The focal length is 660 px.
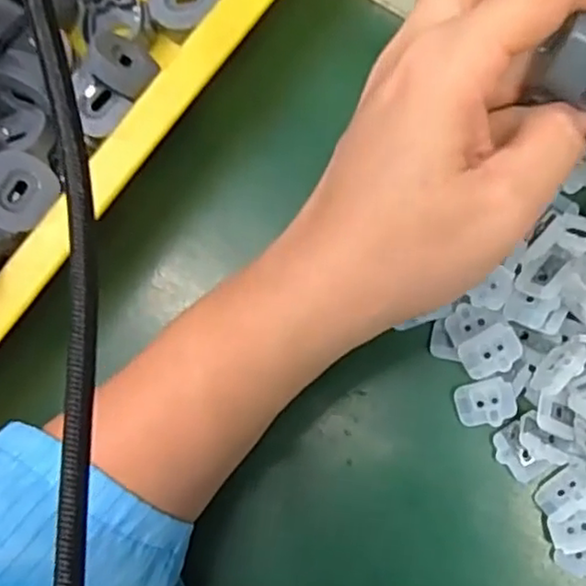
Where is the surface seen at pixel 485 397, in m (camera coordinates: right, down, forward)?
(0.072, 0.039, 0.234)

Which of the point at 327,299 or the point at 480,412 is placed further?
the point at 480,412

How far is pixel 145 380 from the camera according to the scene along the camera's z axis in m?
0.201

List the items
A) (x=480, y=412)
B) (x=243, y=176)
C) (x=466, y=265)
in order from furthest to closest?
(x=243, y=176) > (x=480, y=412) > (x=466, y=265)

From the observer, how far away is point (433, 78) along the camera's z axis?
0.575 ft

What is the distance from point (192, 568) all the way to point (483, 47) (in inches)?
7.95

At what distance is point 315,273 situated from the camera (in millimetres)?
188

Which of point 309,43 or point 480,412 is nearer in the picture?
point 480,412

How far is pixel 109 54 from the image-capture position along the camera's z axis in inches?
9.88

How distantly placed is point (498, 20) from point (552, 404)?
0.125m

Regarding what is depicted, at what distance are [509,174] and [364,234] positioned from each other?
0.138 ft

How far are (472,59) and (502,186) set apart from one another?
3.3 centimetres

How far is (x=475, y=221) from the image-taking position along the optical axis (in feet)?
0.571

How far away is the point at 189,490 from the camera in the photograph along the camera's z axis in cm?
20.8

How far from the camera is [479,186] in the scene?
0.571ft

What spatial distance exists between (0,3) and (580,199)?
0.751 ft

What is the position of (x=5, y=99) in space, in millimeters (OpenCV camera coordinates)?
(-107, -71, 276)

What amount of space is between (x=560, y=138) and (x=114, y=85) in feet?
0.516

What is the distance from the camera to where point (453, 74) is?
17.4cm

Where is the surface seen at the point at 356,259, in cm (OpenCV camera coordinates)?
(1.8, -0.8, 18.2)

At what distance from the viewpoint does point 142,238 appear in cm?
27.6

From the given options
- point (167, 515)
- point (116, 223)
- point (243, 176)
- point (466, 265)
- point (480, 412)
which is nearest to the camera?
point (466, 265)

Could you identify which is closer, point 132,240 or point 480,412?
point 480,412
